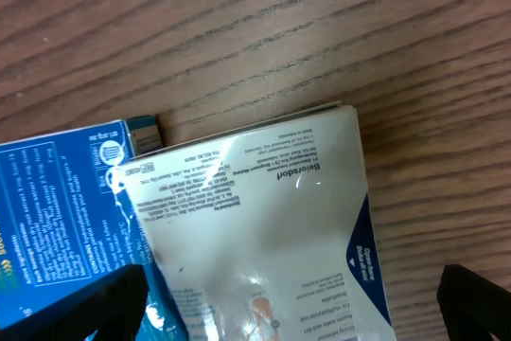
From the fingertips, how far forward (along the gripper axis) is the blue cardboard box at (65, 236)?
2.3 centimetres
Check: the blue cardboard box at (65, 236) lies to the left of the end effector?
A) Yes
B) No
A) Yes
